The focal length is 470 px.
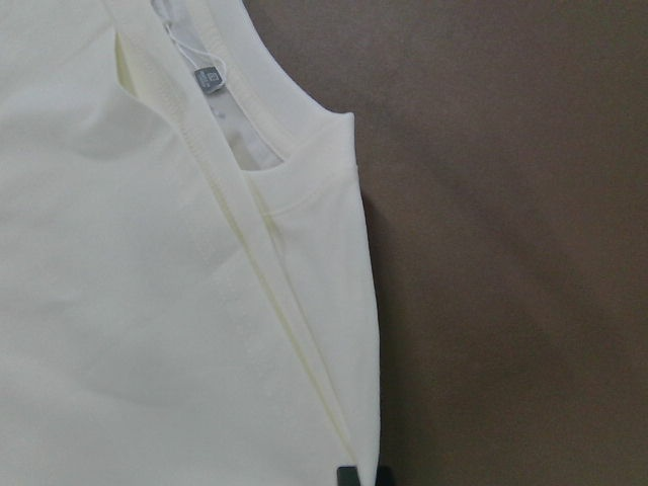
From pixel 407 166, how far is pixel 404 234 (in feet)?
0.105

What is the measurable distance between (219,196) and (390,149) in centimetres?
8.6

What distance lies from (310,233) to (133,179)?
0.336 ft

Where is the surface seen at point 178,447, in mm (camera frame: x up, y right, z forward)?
(-98, -70, 222)

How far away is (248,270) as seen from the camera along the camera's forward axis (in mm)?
226

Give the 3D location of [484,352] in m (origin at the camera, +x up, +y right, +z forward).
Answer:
(-0.048, 0.068, 0.201)

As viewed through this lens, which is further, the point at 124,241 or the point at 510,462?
the point at 124,241

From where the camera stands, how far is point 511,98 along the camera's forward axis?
21.2cm

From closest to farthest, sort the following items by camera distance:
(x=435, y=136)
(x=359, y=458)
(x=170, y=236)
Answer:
(x=359, y=458) < (x=435, y=136) < (x=170, y=236)

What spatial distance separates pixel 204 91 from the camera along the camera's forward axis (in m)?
0.242

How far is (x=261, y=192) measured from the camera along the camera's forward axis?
0.227 meters

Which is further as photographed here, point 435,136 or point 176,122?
point 176,122

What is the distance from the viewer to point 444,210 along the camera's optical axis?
21.2 cm

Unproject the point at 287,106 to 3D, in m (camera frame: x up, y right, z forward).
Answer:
(0.067, -0.019, 0.232)

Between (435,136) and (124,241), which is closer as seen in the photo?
(435,136)

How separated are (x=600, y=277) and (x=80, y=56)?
0.942 ft

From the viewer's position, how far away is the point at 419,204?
21.5cm

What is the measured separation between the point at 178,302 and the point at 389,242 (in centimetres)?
10.8

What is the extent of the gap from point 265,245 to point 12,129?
0.170 meters

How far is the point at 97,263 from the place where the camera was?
0.246 meters

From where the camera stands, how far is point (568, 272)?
7.81 inches

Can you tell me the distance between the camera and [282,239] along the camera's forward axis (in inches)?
8.93

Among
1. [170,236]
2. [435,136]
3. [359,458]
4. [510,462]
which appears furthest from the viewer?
[170,236]
